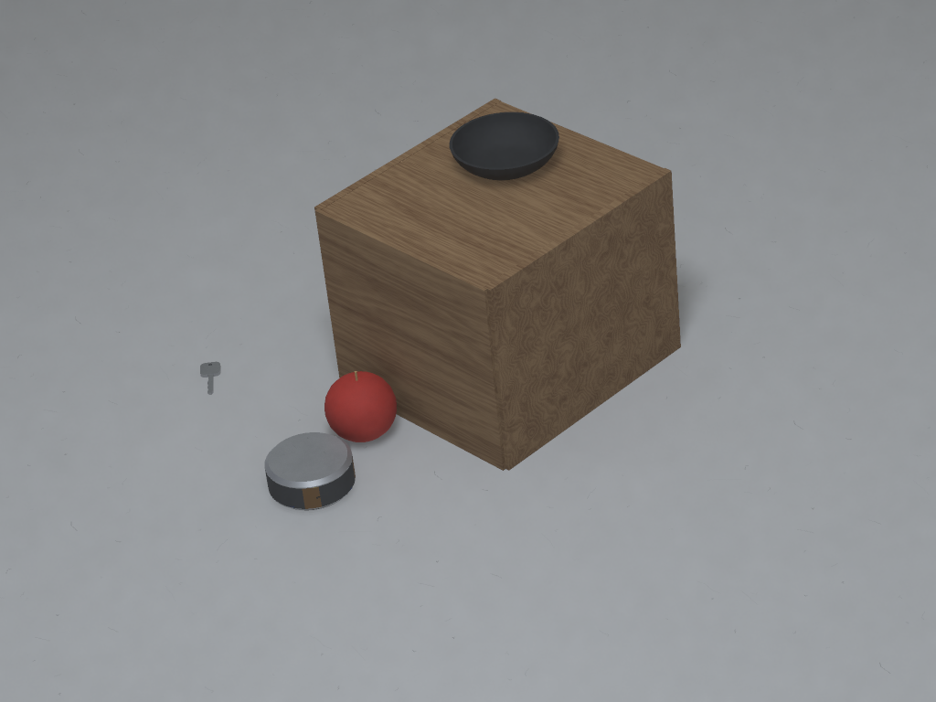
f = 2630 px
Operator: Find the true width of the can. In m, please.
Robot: Approximately 0.08 m
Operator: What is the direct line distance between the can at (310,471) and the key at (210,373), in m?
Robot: Approximately 0.25 m
